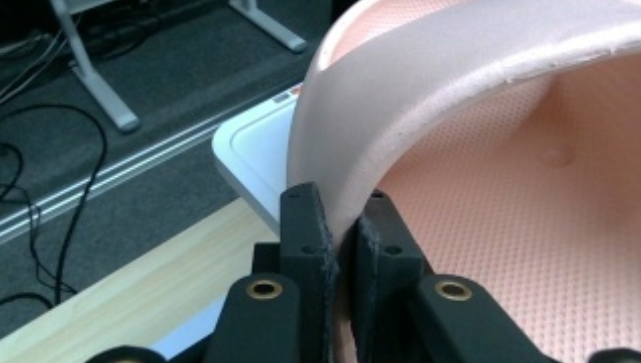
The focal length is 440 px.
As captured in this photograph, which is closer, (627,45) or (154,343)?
(627,45)

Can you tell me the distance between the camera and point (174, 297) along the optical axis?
1.226 ft

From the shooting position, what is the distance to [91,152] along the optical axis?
134.9 cm

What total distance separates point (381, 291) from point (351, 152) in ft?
0.10

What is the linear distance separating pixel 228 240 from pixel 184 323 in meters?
0.10

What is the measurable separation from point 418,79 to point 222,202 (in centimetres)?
119.0

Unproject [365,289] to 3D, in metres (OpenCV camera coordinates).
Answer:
(0.008, 0.020, 0.081)

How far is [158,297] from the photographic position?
14.68 inches

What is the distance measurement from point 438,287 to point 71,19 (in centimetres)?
176.5

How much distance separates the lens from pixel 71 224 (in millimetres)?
1173

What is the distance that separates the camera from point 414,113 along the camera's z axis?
0.290 feet

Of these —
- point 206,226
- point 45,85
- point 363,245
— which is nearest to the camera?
point 363,245

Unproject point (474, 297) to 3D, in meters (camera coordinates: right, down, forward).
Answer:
(0.024, 0.018, 0.071)

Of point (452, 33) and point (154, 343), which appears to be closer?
point (452, 33)

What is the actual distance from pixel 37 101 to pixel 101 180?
0.50 meters

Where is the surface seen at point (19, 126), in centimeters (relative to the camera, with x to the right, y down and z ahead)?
(-102.6, -18.9, 141.3)

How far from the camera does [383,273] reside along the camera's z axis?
77mm

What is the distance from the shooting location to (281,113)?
9.48 inches

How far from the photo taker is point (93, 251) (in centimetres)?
112.6

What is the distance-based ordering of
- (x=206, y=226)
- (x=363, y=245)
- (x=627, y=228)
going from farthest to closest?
(x=206, y=226), (x=627, y=228), (x=363, y=245)

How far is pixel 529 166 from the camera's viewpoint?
200 mm

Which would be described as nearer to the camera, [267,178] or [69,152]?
[267,178]

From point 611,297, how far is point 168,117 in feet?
4.79
